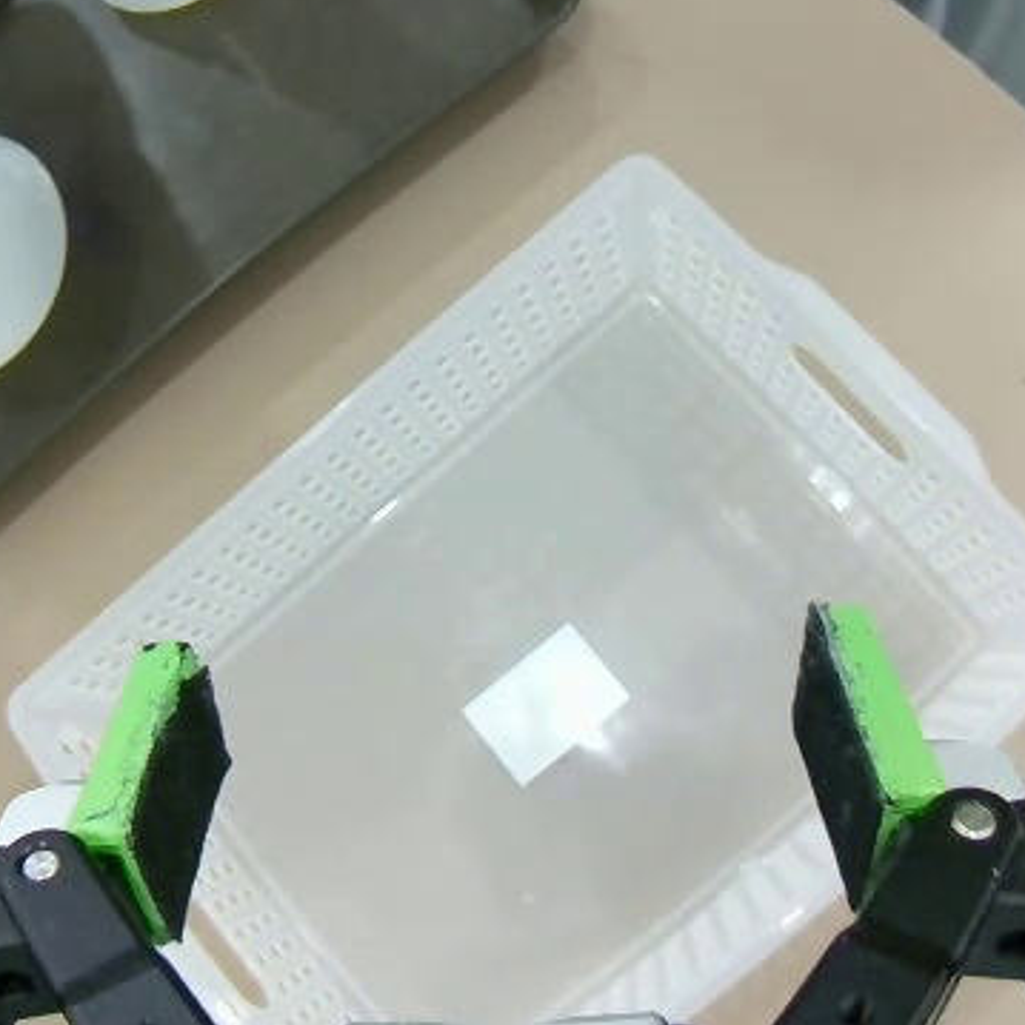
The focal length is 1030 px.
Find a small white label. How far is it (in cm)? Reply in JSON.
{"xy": [555, 700], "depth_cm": 36.3}
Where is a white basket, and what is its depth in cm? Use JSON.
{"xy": [638, 275], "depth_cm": 38.9}
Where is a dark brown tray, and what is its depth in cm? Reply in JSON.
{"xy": [198, 129], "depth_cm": 45.3}
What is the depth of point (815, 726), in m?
0.124
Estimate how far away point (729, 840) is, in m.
0.340
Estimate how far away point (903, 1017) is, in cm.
7.1
